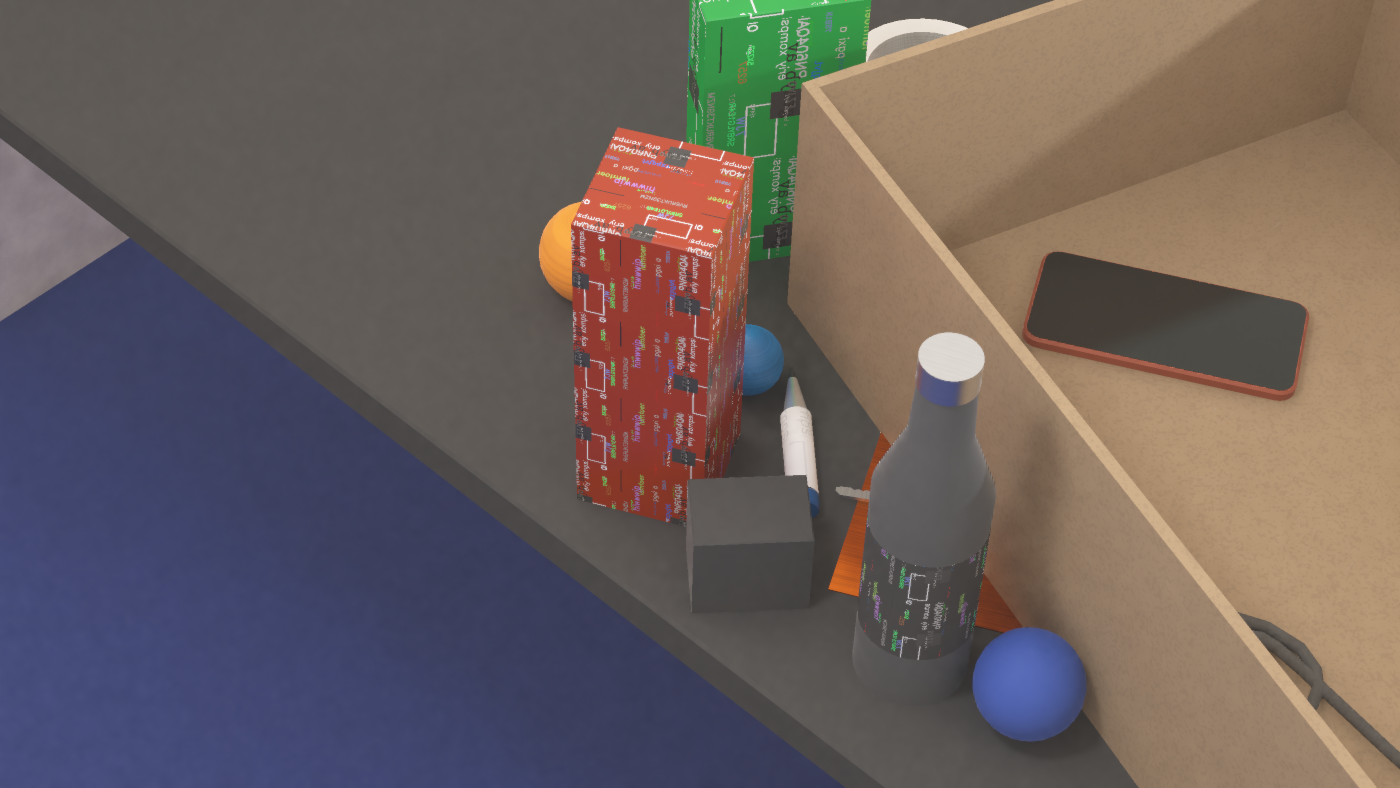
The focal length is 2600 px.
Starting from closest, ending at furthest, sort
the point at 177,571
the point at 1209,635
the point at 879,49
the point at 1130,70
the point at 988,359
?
the point at 1209,635, the point at 988,359, the point at 1130,70, the point at 879,49, the point at 177,571

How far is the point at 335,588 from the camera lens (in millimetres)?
2126

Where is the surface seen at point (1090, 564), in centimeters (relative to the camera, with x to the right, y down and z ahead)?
(18.9, 8.3, 126.4)

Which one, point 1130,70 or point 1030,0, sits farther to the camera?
point 1030,0

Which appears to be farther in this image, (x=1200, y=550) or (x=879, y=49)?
(x=879, y=49)

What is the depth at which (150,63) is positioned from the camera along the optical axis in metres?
1.643

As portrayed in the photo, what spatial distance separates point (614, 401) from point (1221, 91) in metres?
0.455

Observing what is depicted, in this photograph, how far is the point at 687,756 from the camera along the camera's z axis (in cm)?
202.5

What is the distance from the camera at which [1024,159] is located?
1515 mm

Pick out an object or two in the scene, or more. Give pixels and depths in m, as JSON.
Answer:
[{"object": "marker", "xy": [799, 440], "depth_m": 1.423}, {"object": "box", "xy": [749, 543], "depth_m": 1.323}]

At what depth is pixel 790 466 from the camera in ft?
4.637

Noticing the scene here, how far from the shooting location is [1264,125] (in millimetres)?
1604

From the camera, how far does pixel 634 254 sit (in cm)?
125.9

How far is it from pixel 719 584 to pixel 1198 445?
293 millimetres

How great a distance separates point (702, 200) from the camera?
49.95 inches

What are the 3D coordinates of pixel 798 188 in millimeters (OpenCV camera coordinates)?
(55, -114, 1442)

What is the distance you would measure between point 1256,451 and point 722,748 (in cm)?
69.9

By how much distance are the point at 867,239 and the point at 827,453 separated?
0.131m
